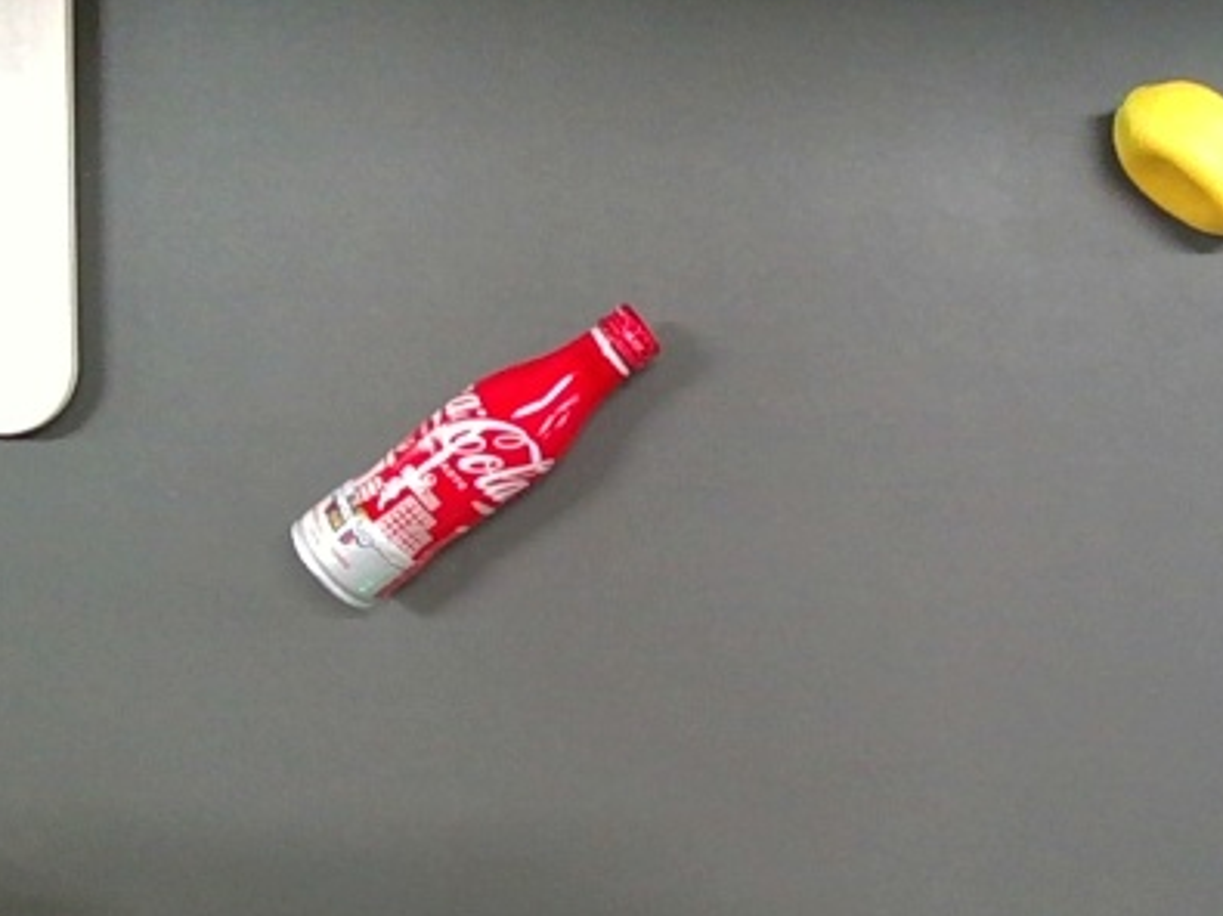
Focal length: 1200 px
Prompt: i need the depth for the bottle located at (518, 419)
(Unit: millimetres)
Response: 532 millimetres

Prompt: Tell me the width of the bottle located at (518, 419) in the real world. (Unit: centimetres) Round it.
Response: 5 centimetres

